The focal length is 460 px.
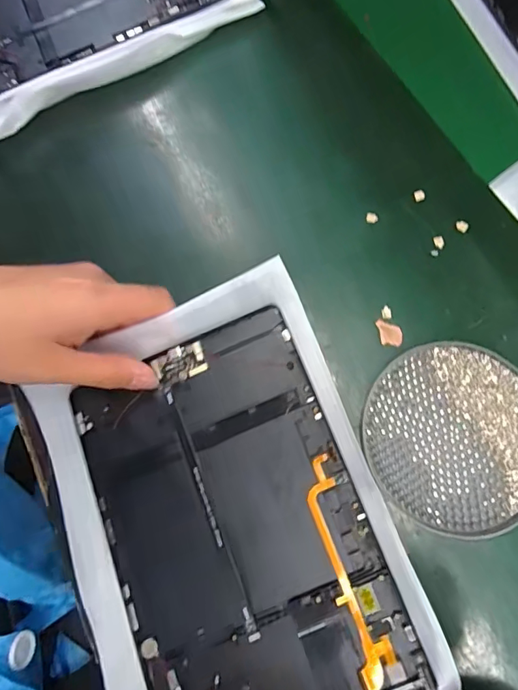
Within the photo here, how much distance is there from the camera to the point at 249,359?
1.027 feet

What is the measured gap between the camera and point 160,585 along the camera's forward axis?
30.6 centimetres

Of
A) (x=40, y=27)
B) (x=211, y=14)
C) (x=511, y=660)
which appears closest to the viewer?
(x=511, y=660)

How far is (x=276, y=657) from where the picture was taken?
0.292m

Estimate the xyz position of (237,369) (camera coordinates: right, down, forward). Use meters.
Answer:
(-0.014, 0.013, 0.314)

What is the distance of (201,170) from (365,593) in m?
0.321

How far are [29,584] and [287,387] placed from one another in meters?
0.217

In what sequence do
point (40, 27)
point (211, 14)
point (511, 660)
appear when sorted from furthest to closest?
1. point (40, 27)
2. point (211, 14)
3. point (511, 660)

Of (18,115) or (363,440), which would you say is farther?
(18,115)

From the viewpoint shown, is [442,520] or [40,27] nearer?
[442,520]

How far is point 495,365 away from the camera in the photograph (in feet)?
0.964

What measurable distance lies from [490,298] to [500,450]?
0.103 meters

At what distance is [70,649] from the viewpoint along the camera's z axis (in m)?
0.397

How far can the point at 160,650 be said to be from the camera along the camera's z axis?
0.995 ft

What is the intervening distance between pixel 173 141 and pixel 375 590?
1.176ft

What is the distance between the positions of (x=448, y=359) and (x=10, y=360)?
10.71 inches

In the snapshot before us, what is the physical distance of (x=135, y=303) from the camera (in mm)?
296

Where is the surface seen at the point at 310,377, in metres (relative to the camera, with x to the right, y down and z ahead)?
(0.035, 0.018, 0.304)

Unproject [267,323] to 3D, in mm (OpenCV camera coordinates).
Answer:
(6, -18, 312)

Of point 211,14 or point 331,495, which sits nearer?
point 331,495

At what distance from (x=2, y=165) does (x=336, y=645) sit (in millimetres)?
458

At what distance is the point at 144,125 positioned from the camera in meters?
0.382

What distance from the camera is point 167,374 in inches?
12.64
